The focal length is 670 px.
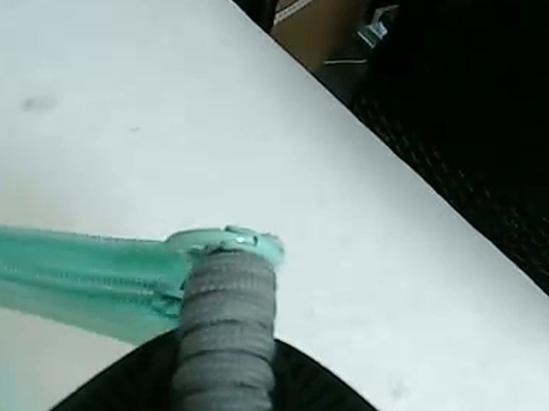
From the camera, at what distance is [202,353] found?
11.6cm

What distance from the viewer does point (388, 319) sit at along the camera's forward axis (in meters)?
0.47

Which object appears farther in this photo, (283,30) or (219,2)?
(283,30)

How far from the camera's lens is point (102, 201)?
1.474 ft

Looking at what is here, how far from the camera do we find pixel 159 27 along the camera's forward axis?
1.799 ft

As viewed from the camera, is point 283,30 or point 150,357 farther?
point 283,30

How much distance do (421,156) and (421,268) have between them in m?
0.24

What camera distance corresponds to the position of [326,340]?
0.45 metres

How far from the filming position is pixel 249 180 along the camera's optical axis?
498mm

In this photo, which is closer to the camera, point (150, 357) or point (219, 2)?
point (150, 357)

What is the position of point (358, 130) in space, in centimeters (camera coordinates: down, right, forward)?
(-6.1, 6.8, 55.9)

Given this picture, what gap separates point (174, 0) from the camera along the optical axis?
1.867ft

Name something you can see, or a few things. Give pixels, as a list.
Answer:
- pouch (9,259)

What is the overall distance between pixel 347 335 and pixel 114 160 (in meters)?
0.20

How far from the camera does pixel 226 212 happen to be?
47.6cm

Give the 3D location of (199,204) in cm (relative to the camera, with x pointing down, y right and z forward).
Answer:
(-0.1, -5.3, 47.3)

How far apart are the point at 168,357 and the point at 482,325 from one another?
0.41 meters

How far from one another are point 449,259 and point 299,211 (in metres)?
0.12
